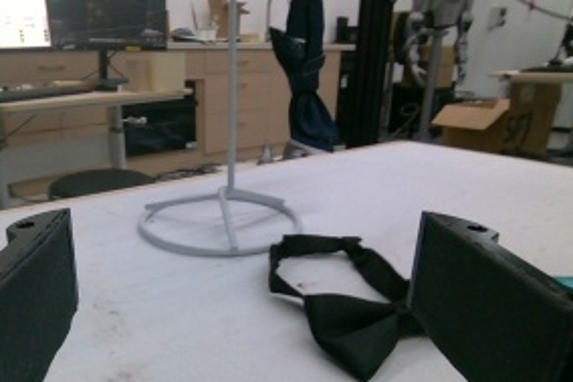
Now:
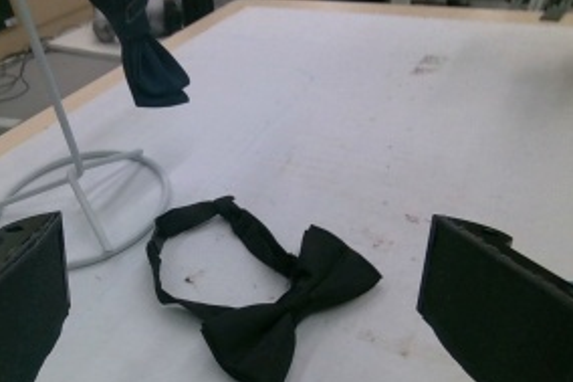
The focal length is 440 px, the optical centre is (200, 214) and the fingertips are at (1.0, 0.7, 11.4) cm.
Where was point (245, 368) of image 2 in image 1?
[339, 343]
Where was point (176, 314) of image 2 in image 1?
[283, 303]
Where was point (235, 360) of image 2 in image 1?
[331, 335]
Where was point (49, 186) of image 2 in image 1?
[202, 198]
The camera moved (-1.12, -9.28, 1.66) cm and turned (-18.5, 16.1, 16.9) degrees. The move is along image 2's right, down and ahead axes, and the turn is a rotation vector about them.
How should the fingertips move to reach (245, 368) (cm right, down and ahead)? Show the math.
Match in image 1: (339, 343)
Lens distortion: small
Corrected for the turn = (339, 343) rotated by (18.5, -16.1, -16.9) degrees = (218, 171)
Shift in y = 171 − 368 = -197 px
Pixels from centre = 171 − 214 = -43 px
Depth = (focal length × move down − pixels from centre × move ahead) ÷ shift = (440 × (-9.28) − (-43) × 1.66) ÷ (-197) = (-4083.2 − (-71.38)) ÷ (-197) = -4011.82 ÷ (-197) = 20.4 cm
Right of the camera = (x − centre x) × depth ÷ focal length = (245 − 200) × 20.4 ÷ 440 = 2.1 cm
Down from the camera = (y − centre y) × depth ÷ focal length = (368 − 214) × 20.4 ÷ 440 = 7.1 cm
From the fingertips = (right, down, depth) − fingertips = (2.1, 7.1, 20.4) − (1.0, 0.7, 11.4) = (1.1, 6.4, 9.0) cm
Would closing now pinch that exact spot? no
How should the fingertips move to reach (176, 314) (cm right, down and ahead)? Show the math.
Match in image 1: (283, 303)
Lens distortion: small
Corrected for the turn = (283, 303) rotated by (18.5, -16.1, -16.9) degrees = (160, 151)
Shift in y = 151 − 314 = -163 px
Pixels from centre = 151 − 214 = -63 px
Depth = (focal length × move down − pixels from centre × move ahead) ÷ shift = (440 × (-9.28) − (-63) × 1.66) ÷ (-163) = (-4083.2 − (-104.58)) ÷ (-163) = -3978.62 ÷ (-163) = 24.4 cm
Right of the camera = (x − centre x) × depth ÷ focal length = (176 − 200) × 24.4 ÷ 440 = -1.3 cm
Down from the camera = (y − centre y) × depth ÷ focal length = (314 − 214) × 24.4 ÷ 440 = 5.5 cm
From the fingertips = (right, down, depth) − fingertips = (-1.3, 5.5, 24.4) − (1.0, 0.7, 11.4) = (-2.3, 4.8, 13.0) cm
Would closing now pinch that exact spot? no
